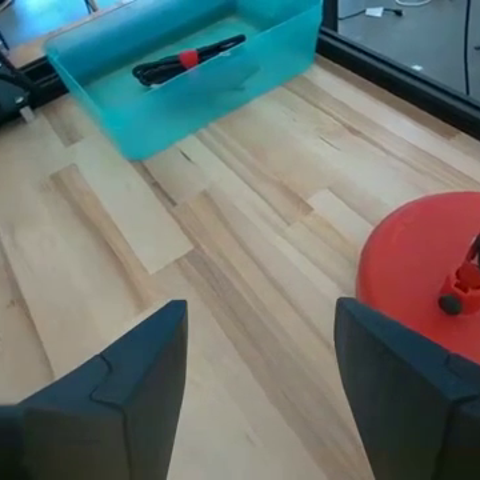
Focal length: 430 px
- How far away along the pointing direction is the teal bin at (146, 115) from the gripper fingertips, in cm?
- Around 31.1 centimetres forward.
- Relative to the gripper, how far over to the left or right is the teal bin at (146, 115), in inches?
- Around 3.2 inches left.
